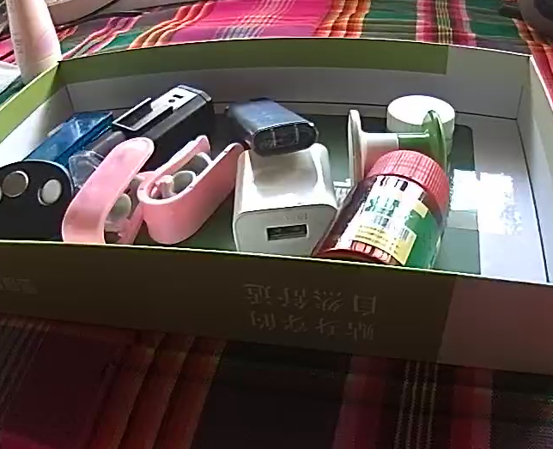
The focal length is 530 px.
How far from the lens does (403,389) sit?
0.430ft

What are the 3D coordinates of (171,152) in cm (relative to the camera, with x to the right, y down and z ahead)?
(-4.5, -3.2, 22.3)

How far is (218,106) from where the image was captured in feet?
0.852

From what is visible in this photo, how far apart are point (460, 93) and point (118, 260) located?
0.170m

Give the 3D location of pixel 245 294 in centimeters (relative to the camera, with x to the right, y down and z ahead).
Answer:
(-0.8, 1.8, 13.3)

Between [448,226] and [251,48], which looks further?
[251,48]

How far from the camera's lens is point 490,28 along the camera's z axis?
1.154 ft

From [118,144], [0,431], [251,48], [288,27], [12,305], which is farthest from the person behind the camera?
[288,27]

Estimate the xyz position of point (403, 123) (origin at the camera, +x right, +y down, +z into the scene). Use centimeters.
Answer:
(4.7, -4.0, 19.6)

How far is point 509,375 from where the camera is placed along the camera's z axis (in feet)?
0.423

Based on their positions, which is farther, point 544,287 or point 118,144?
point 118,144

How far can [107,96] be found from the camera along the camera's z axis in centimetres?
27.6

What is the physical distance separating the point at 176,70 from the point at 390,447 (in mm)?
208

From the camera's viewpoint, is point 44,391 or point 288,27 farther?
point 288,27

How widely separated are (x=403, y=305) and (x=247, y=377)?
4.8 cm

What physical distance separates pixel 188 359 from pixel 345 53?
155 mm

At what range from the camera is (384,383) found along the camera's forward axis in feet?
0.436

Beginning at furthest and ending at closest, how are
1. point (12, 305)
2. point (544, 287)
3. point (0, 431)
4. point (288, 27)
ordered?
point (288, 27)
point (12, 305)
point (0, 431)
point (544, 287)

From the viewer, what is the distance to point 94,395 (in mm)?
142

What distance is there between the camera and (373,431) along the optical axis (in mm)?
123

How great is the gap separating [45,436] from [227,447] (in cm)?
5.5

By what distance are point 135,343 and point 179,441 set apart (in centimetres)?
3.8

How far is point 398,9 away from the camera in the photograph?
1.255 feet
